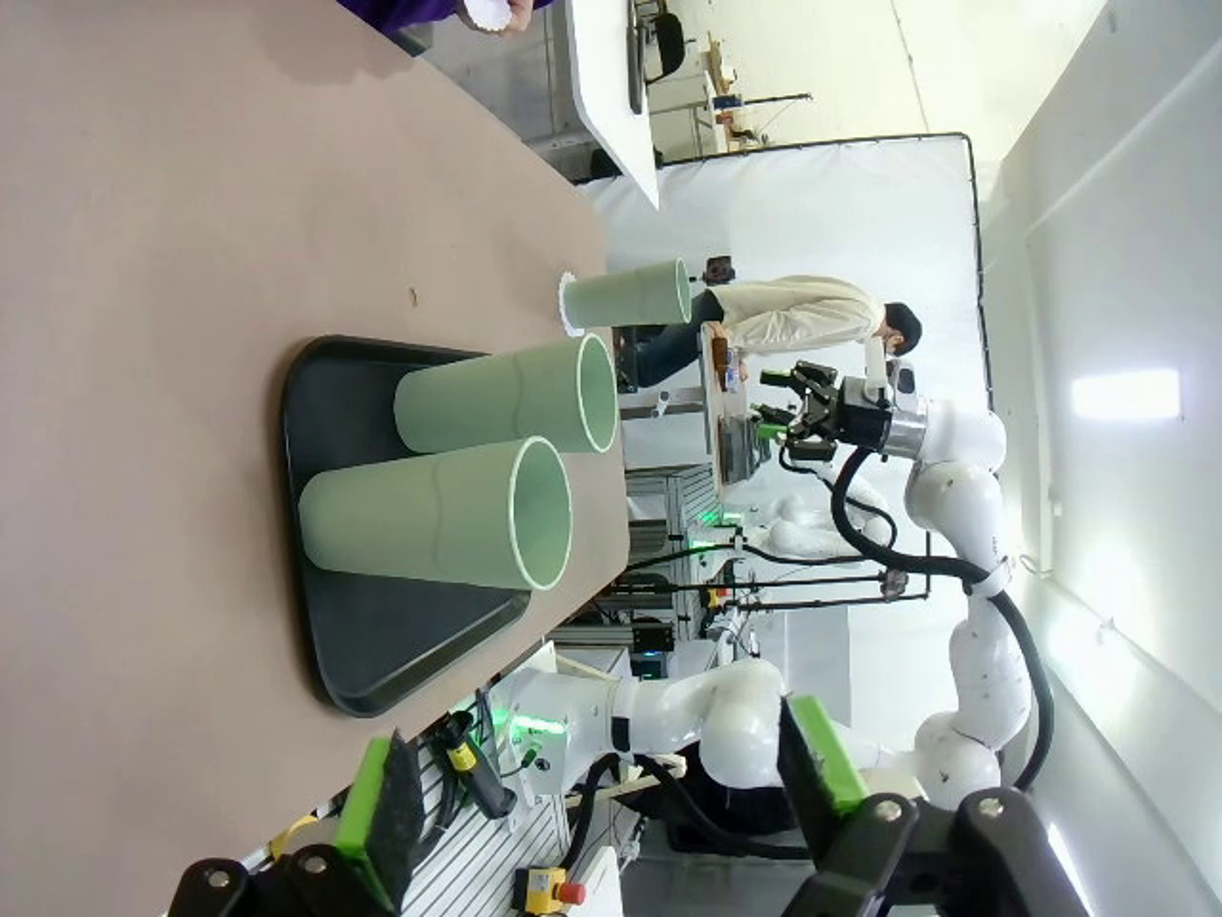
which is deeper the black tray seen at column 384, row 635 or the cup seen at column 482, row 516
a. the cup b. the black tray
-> b. the black tray
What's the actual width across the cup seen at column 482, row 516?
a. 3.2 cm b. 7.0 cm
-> b. 7.0 cm
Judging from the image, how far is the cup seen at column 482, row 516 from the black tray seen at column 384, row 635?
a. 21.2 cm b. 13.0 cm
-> a. 21.2 cm
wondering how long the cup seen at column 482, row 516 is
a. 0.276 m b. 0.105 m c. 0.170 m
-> c. 0.170 m
